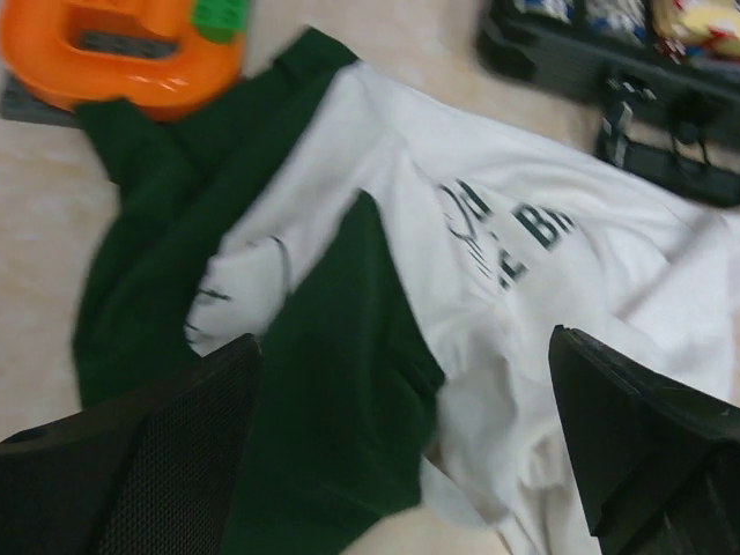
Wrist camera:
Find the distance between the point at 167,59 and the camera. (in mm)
Along the camera's viewing axis, the point at 167,59 is 303 mm out.
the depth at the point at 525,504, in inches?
The point at 525,504 has a depth from the camera of 9.9 in.
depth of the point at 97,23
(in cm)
In camera coordinates, the point at 97,23 has a depth of 30.8 cm.
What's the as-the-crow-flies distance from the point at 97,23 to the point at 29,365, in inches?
Measured in 3D, the distance from the point at 97,23 to the point at 29,365 is 7.9 in.
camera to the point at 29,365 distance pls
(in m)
Along the camera's viewing axis, the point at 29,365 is 0.256 m out.
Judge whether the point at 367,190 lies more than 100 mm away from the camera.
yep
